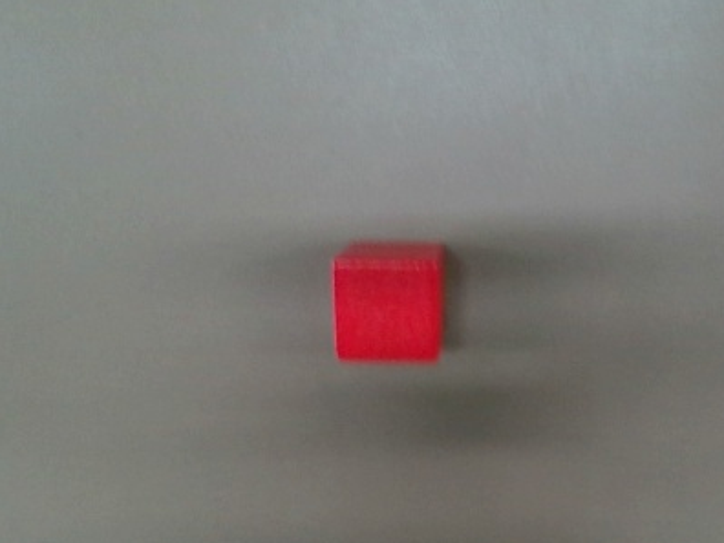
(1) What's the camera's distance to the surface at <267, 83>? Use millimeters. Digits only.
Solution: 362
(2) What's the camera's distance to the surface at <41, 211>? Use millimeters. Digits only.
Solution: 394
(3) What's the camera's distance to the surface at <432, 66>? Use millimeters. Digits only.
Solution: 347
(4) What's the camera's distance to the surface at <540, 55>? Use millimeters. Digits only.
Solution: 337
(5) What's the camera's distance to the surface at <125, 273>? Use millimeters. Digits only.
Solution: 394
